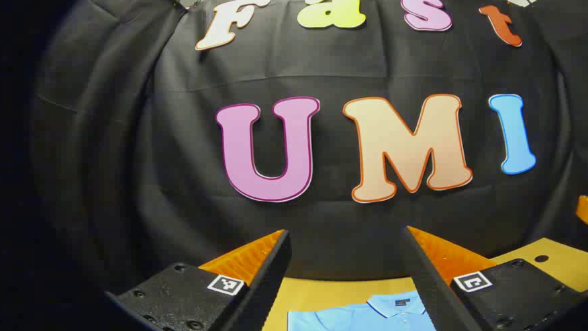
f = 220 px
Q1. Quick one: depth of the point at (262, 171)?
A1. 57.3cm

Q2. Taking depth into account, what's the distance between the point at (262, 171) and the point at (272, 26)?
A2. 54.4cm

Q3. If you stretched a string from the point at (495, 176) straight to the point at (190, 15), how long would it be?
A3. 139.7cm

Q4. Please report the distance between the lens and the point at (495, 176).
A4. 39.6cm

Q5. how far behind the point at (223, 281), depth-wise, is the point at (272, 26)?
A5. 51.1cm

